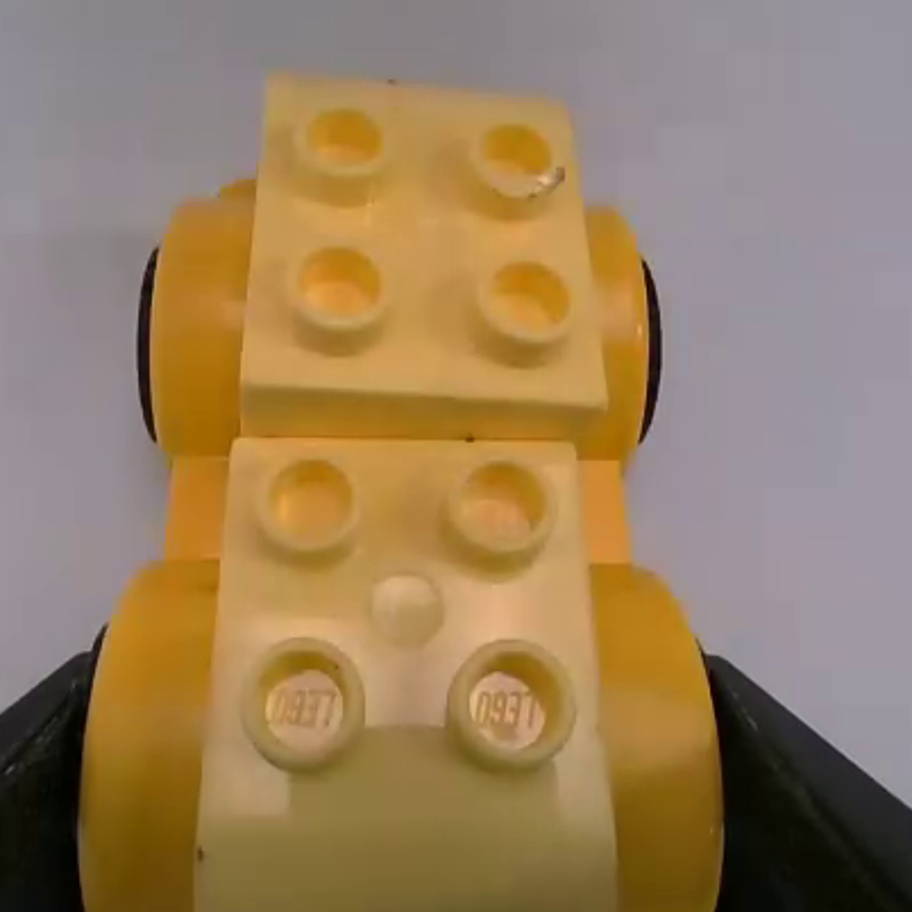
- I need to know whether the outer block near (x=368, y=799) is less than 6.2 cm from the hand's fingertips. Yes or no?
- yes
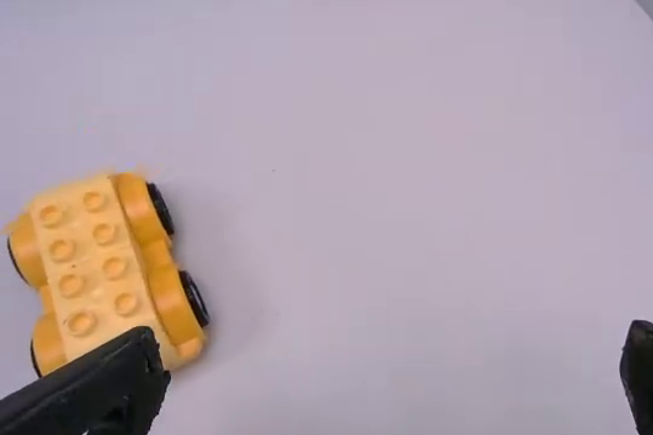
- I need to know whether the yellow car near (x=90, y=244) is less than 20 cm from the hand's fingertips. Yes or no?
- yes
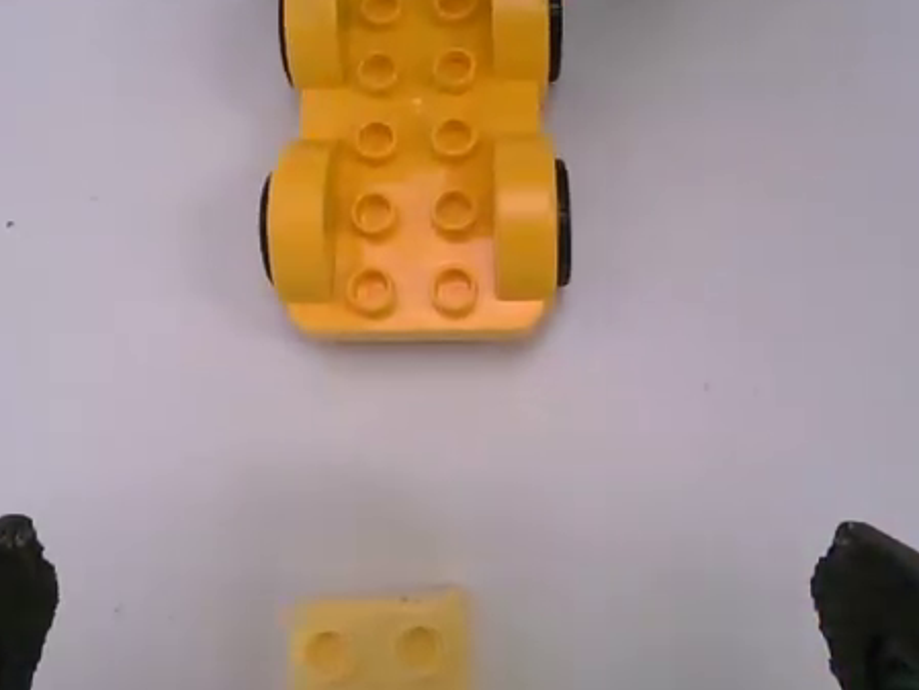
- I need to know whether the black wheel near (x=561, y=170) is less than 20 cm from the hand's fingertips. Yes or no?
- yes
